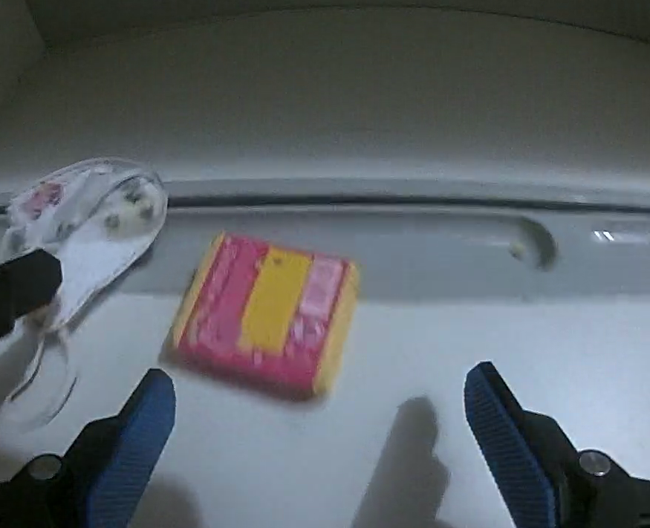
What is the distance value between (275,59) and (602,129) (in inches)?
7.67

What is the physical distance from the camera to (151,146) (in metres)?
0.22

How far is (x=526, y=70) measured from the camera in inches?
9.52

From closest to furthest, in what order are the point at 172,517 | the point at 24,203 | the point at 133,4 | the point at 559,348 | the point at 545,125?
the point at 172,517 < the point at 559,348 < the point at 24,203 < the point at 545,125 < the point at 133,4

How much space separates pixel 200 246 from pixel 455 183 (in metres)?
0.11

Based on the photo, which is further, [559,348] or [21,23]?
[21,23]

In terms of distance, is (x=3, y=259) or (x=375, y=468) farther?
(x=3, y=259)

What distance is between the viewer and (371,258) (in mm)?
178

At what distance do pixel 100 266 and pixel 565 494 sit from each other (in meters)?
0.17

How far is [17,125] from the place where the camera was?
0.812 ft

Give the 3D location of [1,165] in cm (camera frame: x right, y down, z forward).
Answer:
(-19.8, -6.0, 22.6)

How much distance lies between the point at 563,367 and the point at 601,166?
112 mm

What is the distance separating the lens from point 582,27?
0.901 ft

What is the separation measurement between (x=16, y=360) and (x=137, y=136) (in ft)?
0.43

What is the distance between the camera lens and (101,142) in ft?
0.75

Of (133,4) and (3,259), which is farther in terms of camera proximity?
(133,4)

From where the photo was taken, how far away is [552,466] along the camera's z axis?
0.243 feet

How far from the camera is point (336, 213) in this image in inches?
7.50

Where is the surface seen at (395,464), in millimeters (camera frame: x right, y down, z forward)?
(23, 64, 136)

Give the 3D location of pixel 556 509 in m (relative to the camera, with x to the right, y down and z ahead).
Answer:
(0.042, 0.045, 0.067)

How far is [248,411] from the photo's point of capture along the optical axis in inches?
5.85

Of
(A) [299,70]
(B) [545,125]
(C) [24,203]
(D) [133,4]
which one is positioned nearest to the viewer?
(C) [24,203]
